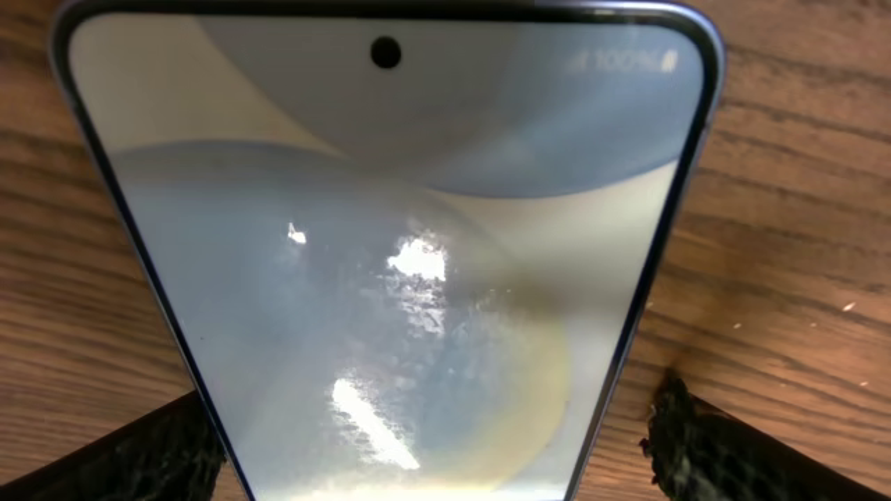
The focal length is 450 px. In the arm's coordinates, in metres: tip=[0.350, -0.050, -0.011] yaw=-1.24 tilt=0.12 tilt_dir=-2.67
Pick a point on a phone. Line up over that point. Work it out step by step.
Phone: at (394, 169)
Spot straight below the gripper: (442, 411)
Error right in the image ~ -0.007 m
Error up in the image ~ 0.055 m
Image right, in the arm's axes = (cos(yaw), sin(yaw)) = (cos(-1.24), sin(-1.24)) = (0.325, -0.946)
Image up, in the arm's axes = (-sin(yaw), cos(yaw)) = (0.946, 0.325)
Move = error right * image right + error up * image up = -0.007 * (0.325, -0.946) + 0.055 * (0.946, 0.325) = (0.050, 0.024) m
Target = tip + move = (0.350, -0.050) + (0.050, 0.024) = (0.400, -0.026) m
Length of the move = sqrt(0.050**2 + 0.024**2) = 0.055 m
Lined up already (within 0.02 m)? 0.055 >= 0.02, so no
